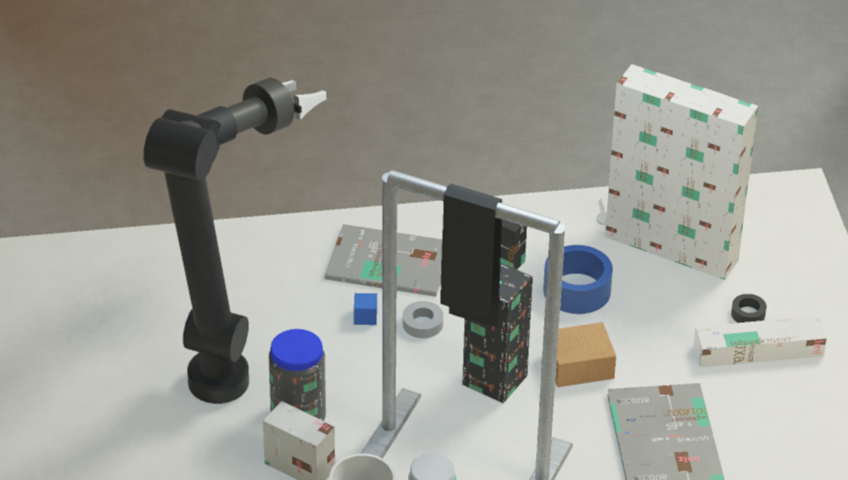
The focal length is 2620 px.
Edge to edge, the box at (759, 341) spans 0.06 m.
Based on the photo, the length of the box at (759, 341) is estimated at 0.19 m.
The roll of tape at (748, 302) is at a depth of 3.93 m.
